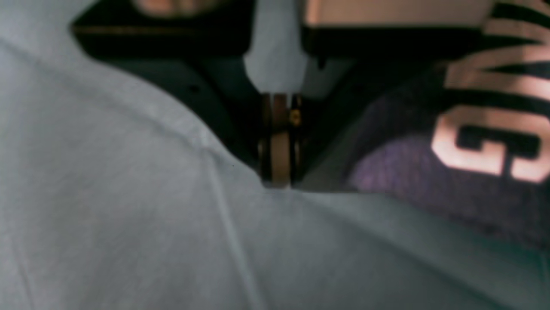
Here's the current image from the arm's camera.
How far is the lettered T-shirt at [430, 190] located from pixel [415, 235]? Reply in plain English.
Looks like 25 mm.
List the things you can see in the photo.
Gripper, dark fabric with pale lettering, pale creased surface
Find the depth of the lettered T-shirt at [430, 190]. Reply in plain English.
Around 121 mm.
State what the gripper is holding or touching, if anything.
The gripper's fingers are closed together beside the dark fabric, but it's unclear whether they are gripping it.
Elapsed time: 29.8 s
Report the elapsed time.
29.8 s
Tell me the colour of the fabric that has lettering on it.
The lettered fabric is a dark purplish grey.
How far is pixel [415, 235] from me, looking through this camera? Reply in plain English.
Close to 119 mm.
